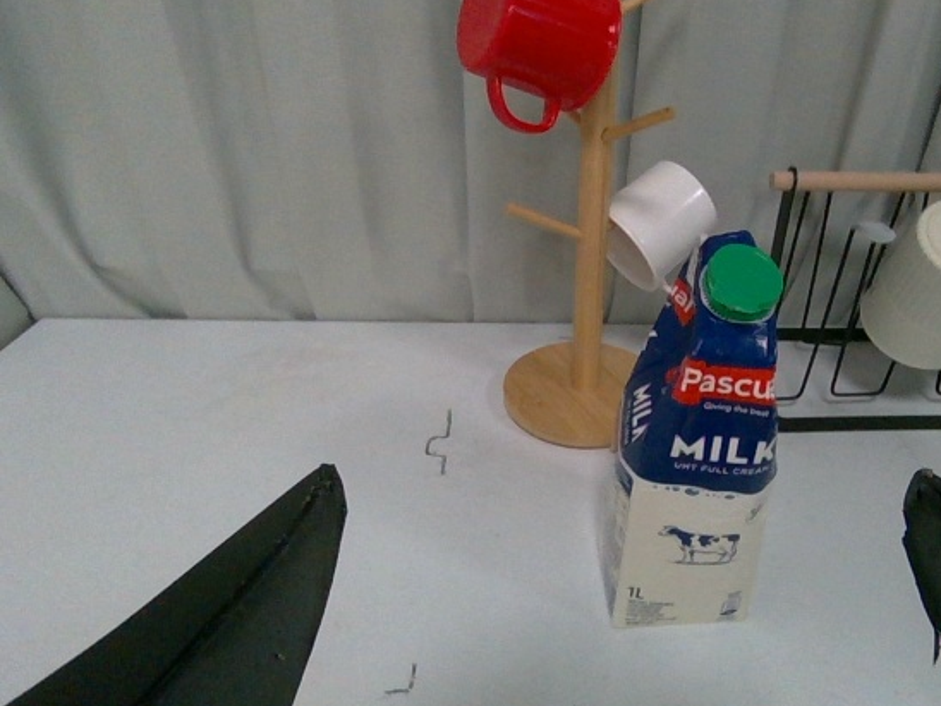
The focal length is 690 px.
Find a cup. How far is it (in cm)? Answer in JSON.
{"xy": [540, 28], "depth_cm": 35.2}
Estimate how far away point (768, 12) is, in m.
0.46
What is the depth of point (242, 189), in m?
0.55
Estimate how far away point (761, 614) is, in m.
0.38
